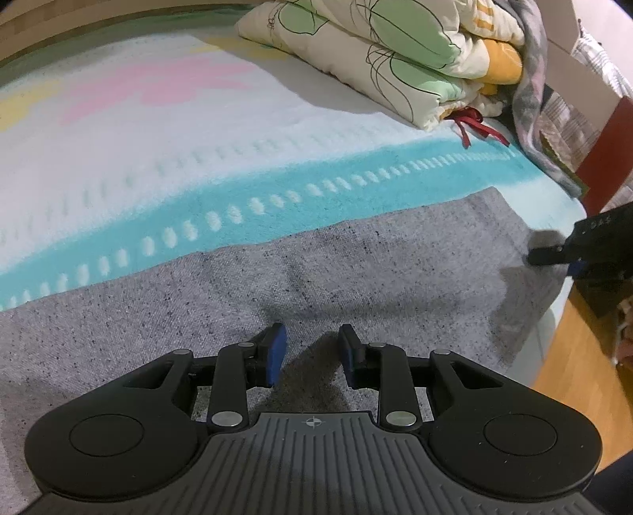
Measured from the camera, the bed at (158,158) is 20.3 centimetres away.
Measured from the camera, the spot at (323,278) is 16.9 centimetres away.
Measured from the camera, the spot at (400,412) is 6.2 centimetres away.
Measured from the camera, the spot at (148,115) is 24.9 centimetres away.
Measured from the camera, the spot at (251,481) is 4.3 centimetres away.
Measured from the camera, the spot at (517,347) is 17.4 centimetres away.
